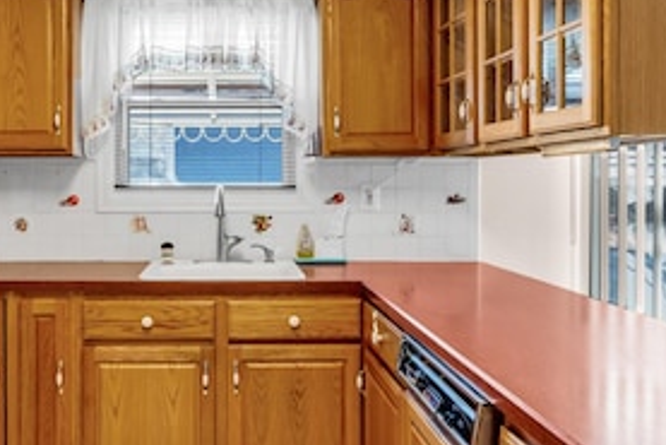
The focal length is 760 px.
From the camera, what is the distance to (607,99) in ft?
5.90

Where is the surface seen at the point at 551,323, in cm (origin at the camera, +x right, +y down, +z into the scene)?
(54, 25, 205)

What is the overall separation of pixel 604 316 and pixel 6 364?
1.96 metres

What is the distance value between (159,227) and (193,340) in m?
0.77

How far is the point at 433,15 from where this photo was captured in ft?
10.1

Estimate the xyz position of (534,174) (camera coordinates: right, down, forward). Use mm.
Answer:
(850, -214, 3470)

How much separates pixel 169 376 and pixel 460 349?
136 cm

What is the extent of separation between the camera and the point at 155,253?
329cm

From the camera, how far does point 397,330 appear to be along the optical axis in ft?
7.38

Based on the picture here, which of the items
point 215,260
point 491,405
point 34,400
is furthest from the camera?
point 215,260

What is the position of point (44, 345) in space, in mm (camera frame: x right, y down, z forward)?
(-1042, 442, 2651)

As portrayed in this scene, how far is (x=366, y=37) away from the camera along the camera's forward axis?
309cm

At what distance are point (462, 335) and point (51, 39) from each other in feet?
6.56

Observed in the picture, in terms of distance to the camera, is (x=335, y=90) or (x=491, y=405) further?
(x=335, y=90)

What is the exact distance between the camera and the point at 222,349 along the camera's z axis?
8.91 feet

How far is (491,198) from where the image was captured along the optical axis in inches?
138

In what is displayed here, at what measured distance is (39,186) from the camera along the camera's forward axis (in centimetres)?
320

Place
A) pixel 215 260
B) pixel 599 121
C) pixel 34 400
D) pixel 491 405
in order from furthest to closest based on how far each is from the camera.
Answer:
pixel 215 260 → pixel 34 400 → pixel 599 121 → pixel 491 405

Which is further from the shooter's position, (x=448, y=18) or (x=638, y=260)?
(x=638, y=260)

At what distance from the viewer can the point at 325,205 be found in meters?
3.41

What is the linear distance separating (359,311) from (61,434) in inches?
45.4

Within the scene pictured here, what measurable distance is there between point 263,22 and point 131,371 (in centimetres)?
160
